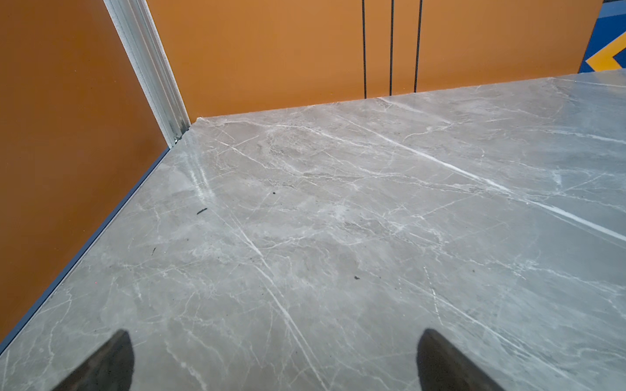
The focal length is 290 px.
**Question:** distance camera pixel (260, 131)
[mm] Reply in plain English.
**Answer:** It's 422 millimetres away.

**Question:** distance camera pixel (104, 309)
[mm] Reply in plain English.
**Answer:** It's 226 millimetres away.

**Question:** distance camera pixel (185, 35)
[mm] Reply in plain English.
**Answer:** It's 439 millimetres away.

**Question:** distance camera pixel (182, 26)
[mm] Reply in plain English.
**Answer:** It's 431 millimetres away.

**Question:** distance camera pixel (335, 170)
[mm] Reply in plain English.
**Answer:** It's 326 millimetres away.

